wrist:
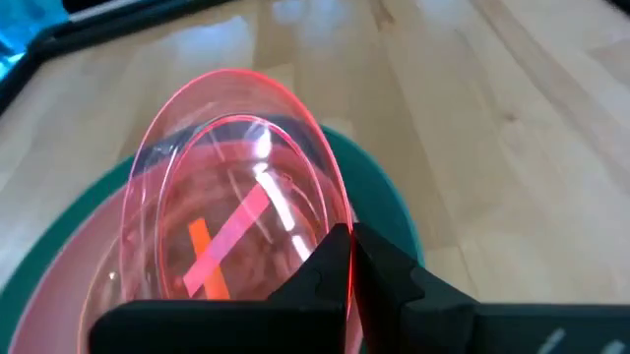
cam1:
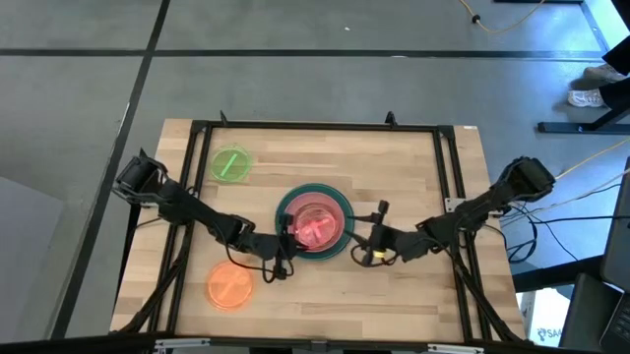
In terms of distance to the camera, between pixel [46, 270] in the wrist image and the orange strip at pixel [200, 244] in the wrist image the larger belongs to pixel [46, 270] in the wrist image.
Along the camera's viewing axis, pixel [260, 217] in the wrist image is 15.3 cm out.
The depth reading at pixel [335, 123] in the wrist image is 26.9 cm.
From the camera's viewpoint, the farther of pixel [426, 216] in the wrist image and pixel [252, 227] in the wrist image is pixel [426, 216] in the wrist image.
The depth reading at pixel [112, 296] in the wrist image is 18.3 cm.
